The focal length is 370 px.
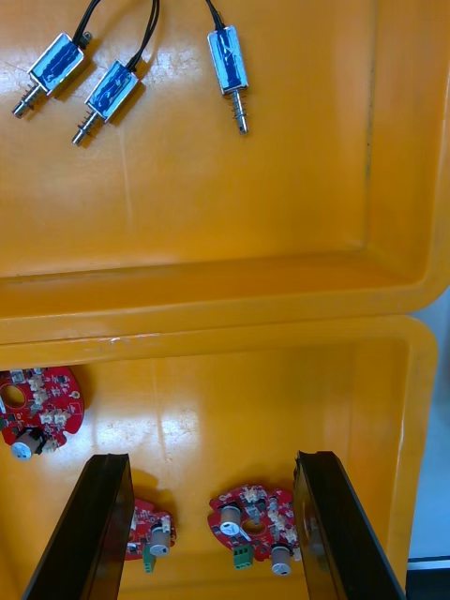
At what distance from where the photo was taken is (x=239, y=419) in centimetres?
27.7

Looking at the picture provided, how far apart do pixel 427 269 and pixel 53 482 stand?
1.003 feet

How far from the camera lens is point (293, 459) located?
289mm

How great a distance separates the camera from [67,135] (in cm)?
21.4

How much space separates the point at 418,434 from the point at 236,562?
198 mm

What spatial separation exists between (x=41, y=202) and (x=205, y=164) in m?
0.103

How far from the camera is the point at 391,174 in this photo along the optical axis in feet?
0.681

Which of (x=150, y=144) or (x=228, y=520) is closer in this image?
(x=150, y=144)

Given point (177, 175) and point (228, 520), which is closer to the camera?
point (177, 175)

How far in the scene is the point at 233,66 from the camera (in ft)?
0.639

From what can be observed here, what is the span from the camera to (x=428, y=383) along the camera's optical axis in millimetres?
201

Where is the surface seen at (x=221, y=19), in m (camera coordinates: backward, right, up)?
(-0.201, 0.003, 0.150)

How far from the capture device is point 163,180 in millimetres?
224

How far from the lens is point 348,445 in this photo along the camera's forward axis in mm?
287

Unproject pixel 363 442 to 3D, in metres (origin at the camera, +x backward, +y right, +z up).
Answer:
(-0.264, 0.106, -0.109)

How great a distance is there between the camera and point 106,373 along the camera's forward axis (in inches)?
10.33

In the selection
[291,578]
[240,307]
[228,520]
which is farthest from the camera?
[291,578]

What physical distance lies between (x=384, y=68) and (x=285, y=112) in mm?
58

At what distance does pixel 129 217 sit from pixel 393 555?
28.4cm

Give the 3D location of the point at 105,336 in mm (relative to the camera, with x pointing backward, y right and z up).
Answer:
(-181, -54, -22)

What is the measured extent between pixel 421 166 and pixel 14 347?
21.9cm

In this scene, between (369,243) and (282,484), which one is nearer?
(369,243)

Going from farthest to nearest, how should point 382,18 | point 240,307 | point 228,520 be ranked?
point 228,520
point 382,18
point 240,307
